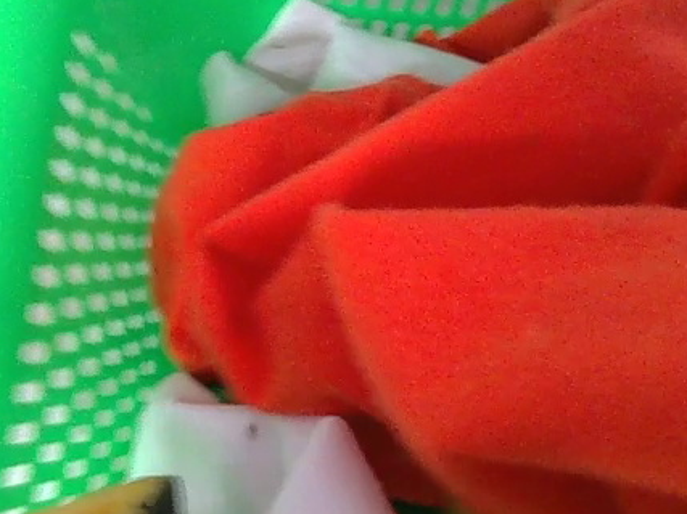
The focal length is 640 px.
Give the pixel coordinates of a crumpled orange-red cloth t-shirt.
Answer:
[565,278]

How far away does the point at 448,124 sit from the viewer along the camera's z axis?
3.72 inches

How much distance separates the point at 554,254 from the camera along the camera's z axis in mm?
62

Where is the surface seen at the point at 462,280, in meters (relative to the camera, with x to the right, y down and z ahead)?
(0.012, 0.002, 0.063)

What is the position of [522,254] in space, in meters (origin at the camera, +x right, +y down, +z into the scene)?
(0.017, 0.000, 0.063)

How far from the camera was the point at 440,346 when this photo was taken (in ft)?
0.201

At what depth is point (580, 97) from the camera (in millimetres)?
95

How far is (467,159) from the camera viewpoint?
0.314ft

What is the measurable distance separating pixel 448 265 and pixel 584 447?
21mm

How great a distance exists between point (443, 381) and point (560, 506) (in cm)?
2.0

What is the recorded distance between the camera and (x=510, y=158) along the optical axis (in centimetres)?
9.6

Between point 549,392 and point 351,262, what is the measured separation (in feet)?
0.078

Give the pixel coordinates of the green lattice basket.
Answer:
(2,198)

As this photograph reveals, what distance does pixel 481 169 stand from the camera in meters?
0.096

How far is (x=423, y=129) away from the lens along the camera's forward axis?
0.310 ft
